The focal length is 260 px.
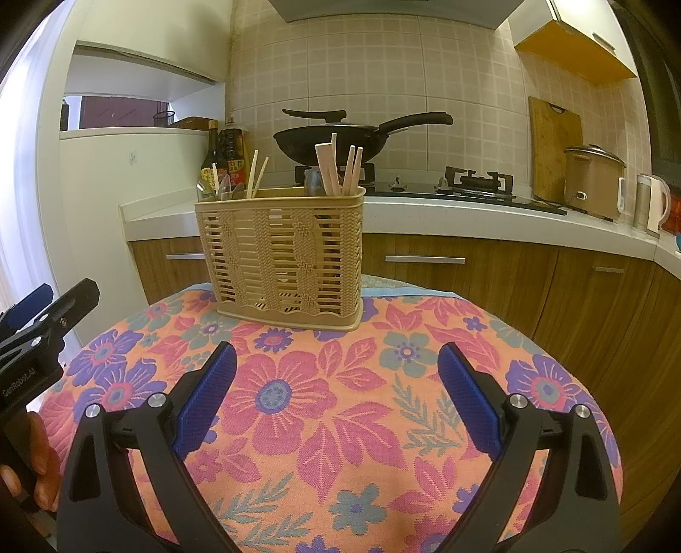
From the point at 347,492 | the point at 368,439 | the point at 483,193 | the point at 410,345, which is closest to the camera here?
the point at 347,492

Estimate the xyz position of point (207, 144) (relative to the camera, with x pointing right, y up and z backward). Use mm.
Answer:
(-495, 496, -798)

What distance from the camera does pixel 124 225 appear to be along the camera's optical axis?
0.48m

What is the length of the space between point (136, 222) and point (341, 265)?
549mm

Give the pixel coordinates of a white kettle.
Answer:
(650, 203)

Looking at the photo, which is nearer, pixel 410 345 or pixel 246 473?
pixel 246 473

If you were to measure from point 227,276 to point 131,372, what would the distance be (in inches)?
6.43

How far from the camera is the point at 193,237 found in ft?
1.56

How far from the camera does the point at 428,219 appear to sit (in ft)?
1.30

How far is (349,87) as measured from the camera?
0.80 metres

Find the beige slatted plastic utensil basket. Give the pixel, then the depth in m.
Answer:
[284,251], 0.253 m

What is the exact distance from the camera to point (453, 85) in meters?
0.73

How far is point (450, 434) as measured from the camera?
6.15 inches

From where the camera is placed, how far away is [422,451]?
148 mm

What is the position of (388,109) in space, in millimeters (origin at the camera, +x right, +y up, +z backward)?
(184, 622, -820)

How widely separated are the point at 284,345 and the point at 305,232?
0.12 m

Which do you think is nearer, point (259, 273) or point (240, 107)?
point (259, 273)

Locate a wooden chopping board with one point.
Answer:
[553,145]

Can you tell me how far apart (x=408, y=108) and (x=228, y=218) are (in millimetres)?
881

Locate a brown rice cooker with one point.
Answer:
(594, 178)

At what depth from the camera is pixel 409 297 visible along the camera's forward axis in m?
0.34

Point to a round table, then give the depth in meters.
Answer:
(425, 383), 0.207 meters
